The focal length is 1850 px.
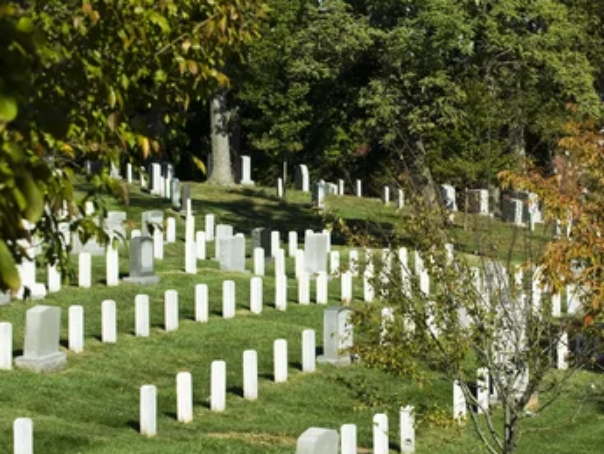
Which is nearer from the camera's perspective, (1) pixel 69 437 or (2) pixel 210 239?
(1) pixel 69 437

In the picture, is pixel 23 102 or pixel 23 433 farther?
pixel 23 433

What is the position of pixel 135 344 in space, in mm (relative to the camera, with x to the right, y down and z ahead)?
(-2721, 1921, 30444)

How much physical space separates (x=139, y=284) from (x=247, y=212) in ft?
57.6

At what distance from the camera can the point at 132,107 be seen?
12705 millimetres

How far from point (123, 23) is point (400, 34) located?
36.0 meters

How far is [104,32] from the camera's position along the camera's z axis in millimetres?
12127

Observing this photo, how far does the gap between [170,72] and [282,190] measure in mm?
44591

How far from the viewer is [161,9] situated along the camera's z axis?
41.0ft

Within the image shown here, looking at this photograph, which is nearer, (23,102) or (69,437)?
(23,102)

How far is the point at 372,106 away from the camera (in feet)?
162

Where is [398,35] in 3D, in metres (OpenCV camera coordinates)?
(2.49, -4.93, 47.86)

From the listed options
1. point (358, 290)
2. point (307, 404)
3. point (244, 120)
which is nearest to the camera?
point (307, 404)

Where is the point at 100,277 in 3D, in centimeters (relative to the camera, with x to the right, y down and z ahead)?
(-384, 97, 3549)

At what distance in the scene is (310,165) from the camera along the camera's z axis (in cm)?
6105

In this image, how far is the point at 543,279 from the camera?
19.9 m

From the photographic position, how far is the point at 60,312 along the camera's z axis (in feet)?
97.8

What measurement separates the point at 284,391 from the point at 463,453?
12.0 ft

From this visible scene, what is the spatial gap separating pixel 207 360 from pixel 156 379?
190 centimetres

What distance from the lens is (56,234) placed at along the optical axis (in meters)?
11.3

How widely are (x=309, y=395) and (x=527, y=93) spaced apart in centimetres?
2392

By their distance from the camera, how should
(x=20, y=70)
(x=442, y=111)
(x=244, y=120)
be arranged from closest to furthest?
1. (x=20, y=70)
2. (x=442, y=111)
3. (x=244, y=120)

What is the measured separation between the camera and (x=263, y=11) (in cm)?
1396
